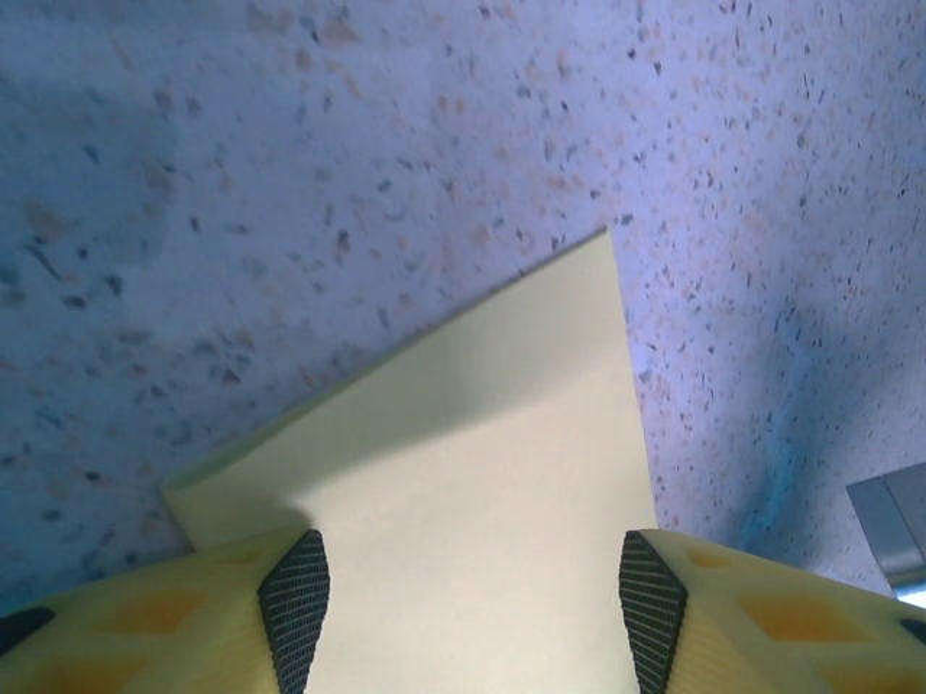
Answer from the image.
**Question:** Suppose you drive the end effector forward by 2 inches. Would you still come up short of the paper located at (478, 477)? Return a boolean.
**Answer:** false

